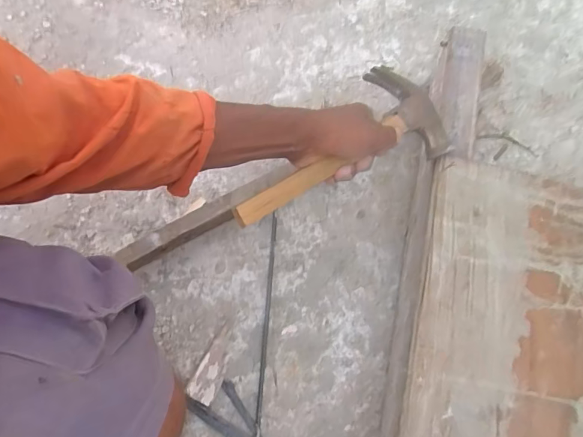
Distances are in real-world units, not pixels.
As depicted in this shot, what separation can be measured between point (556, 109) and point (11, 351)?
748 mm

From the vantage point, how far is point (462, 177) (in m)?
0.495

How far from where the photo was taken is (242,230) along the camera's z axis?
59.2 centimetres

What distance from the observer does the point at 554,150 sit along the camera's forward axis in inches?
25.17

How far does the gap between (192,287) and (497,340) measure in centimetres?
37.4

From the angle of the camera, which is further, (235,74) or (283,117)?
(235,74)

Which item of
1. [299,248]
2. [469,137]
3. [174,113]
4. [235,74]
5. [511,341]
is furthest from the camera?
[235,74]

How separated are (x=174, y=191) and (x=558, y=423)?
46.4cm

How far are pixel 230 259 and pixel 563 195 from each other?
1.387 feet

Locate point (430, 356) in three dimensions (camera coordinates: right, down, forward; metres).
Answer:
(0.144, 0.144, 0.442)

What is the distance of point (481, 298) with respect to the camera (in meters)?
0.466

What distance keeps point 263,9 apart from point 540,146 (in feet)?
1.593

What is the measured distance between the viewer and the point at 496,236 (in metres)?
0.489

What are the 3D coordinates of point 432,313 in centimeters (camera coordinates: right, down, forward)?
(15.0, 10.1, 45.2)

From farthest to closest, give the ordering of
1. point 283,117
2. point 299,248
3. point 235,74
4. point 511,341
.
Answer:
point 235,74, point 299,248, point 511,341, point 283,117

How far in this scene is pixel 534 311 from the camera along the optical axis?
47.9 centimetres

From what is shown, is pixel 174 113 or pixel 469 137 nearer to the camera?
pixel 174 113

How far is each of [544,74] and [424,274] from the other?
43.7cm

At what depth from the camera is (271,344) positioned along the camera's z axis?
54.8cm

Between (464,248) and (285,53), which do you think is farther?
(285,53)

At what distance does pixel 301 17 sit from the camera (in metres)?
0.700

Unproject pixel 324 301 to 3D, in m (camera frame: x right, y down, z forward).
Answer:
(0.043, 0.112, 0.565)

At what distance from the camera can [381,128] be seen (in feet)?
1.470
